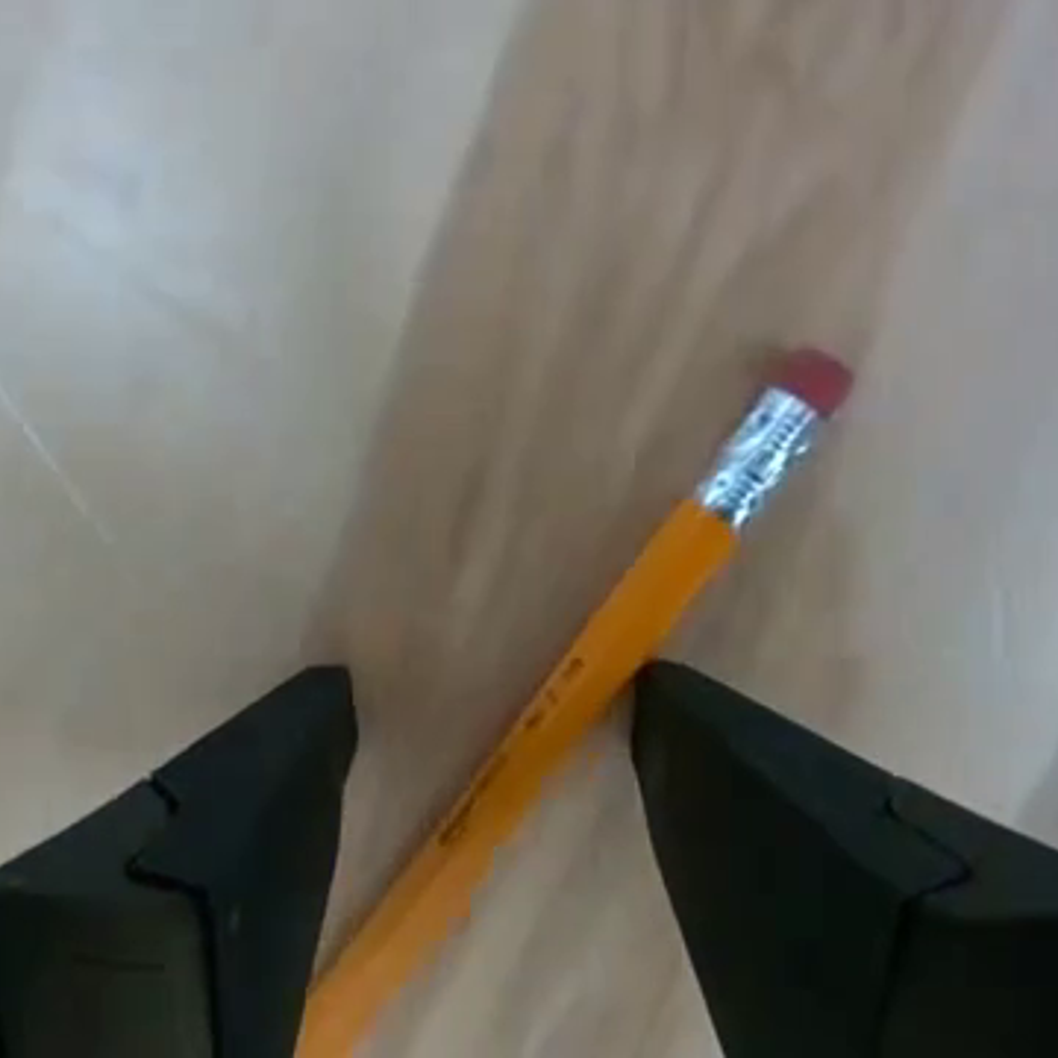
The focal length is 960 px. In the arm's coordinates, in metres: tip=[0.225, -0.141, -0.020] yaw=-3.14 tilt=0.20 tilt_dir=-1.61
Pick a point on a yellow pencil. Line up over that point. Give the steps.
Yellow pencil: at (636, 601)
Going straight down, the gripper lands at: (494, 705)
Error right in the image ≈ 0.014 m
Error up in the image ≈ 0.014 m
Image right, in the arm's axes = (cos(yaw), sin(yaw)) = (cos(-3.14), sin(-3.14)) = (-1.000, -0.002)
Image up, in the arm's axes = (-sin(yaw), cos(yaw)) = (0.002, -1.000)
Move = error right × image right + error up × image up = 0.014 × (-1.000, -0.002) + 0.014 × (0.002, -1.000) = (-0.014, -0.014) m
New position = tip + move = (0.225, -0.141) + (-0.014, -0.014) = (0.211, -0.155) m
Length of the move = √((-0.014)² + (-0.014)²) = 0.01980 m
Lined up already (within 0.02 m)? 0.01980 < 0.02, so yes
